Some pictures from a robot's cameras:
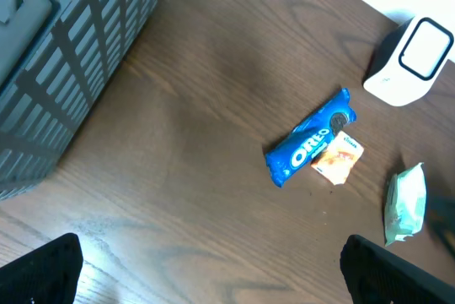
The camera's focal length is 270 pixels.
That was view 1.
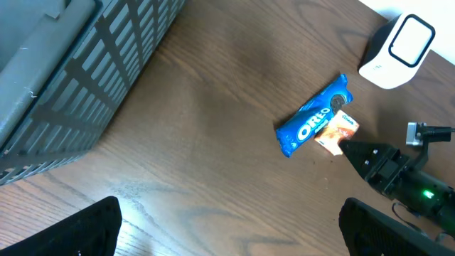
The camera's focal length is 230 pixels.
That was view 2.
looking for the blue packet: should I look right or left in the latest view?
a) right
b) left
a)
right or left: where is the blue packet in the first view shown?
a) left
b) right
b)
